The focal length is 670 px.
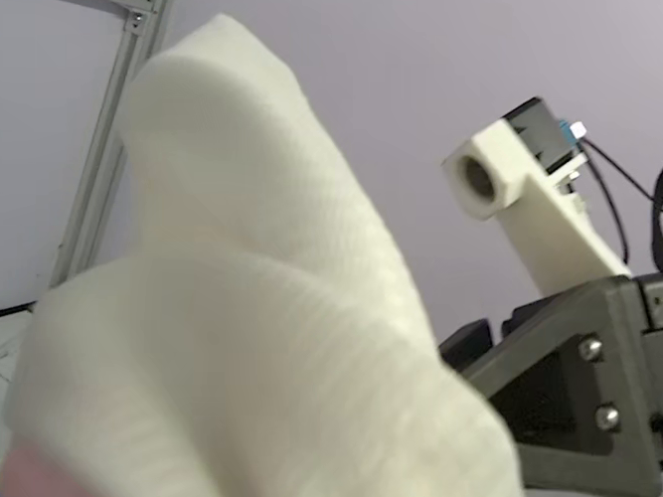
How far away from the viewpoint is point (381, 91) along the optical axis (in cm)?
72.9

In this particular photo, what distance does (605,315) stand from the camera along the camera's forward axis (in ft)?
0.711

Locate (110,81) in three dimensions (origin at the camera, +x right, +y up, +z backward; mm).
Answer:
(-252, 190, -842)

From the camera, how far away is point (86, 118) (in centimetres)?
84.6

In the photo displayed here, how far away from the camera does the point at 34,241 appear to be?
0.867 m

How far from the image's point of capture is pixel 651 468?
0.211m

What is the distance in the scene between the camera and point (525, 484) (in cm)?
22.5

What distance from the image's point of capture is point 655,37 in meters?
0.594

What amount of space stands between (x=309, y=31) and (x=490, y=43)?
0.210 metres

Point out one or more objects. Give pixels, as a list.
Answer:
- bag (269, 385)

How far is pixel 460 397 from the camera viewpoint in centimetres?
8.4

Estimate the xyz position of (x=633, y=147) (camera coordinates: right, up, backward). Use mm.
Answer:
(302, 93, -622)
